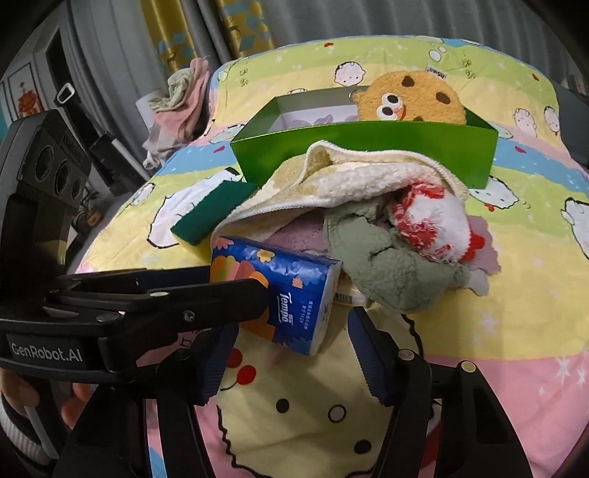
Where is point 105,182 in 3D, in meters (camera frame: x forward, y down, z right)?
(1.723, -0.735, -1.977)

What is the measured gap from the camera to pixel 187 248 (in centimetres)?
21.3

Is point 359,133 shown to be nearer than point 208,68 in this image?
Yes

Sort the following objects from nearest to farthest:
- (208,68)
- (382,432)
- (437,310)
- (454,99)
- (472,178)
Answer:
(382,432), (437,310), (454,99), (472,178), (208,68)

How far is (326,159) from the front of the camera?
15.0 centimetres

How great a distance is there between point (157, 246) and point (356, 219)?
23.7 centimetres

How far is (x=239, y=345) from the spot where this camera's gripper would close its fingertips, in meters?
0.045

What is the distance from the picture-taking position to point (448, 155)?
16.1cm

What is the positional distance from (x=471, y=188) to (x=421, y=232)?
0.536 feet

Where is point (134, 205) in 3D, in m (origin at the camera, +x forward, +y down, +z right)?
(0.352, -0.088, -0.302)

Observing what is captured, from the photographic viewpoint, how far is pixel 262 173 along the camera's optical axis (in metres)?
0.220

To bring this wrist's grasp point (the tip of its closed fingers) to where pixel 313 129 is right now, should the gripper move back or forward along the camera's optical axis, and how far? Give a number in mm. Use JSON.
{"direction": "forward", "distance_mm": 45}

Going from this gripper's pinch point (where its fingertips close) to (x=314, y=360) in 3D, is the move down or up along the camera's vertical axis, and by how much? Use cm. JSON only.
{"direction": "down", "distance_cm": 2.6}

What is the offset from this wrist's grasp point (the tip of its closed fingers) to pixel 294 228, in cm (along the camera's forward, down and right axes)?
(2.2, -5.2, 0.0)

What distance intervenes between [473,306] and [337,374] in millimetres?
98

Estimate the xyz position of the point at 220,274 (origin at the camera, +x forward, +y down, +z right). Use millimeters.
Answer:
(128, 13, -42)

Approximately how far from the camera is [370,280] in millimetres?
109

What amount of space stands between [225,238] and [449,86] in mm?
253

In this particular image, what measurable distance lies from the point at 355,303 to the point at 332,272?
0.039m

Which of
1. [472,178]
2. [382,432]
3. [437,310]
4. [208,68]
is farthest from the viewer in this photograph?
[208,68]

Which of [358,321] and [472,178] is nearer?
[358,321]

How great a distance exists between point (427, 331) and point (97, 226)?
236.4 centimetres

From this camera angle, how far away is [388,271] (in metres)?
0.108

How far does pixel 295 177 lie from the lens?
0.172m

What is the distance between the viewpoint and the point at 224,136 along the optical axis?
46.9 cm

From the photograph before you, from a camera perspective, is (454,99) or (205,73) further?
(205,73)

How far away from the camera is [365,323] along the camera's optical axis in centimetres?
9.5
